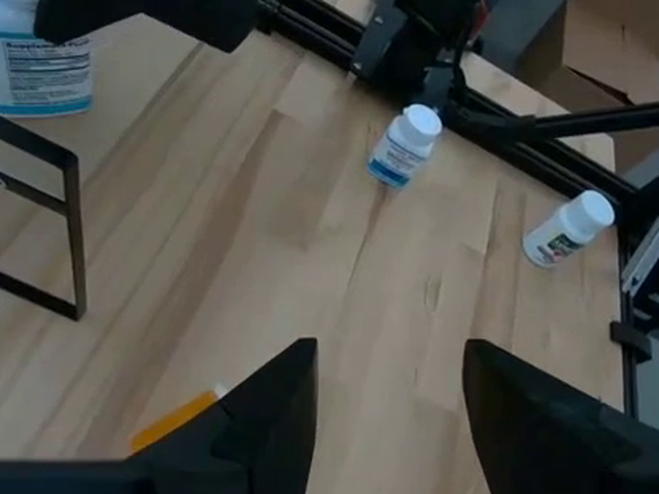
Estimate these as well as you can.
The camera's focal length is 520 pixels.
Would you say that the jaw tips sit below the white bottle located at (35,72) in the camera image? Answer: Yes.
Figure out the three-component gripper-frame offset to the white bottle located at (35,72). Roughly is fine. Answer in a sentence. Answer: For the tool tip to get to the white bottle located at (35,72), move it 163 mm to the left, 65 mm up and 167 mm forward.
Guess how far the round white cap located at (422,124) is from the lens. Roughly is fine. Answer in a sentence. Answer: The camera is separated from the round white cap located at (422,124) by 501 mm.
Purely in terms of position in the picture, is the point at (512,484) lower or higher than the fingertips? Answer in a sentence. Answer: In the picture, the point at (512,484) appears lower than the fingertips.
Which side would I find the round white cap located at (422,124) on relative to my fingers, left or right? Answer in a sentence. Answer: In this image, the round white cap located at (422,124) sits on the gripper's right.
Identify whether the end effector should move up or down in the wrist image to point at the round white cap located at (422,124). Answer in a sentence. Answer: Aiming the end effector at the round white cap located at (422,124) requires, in the camera image, a move up.
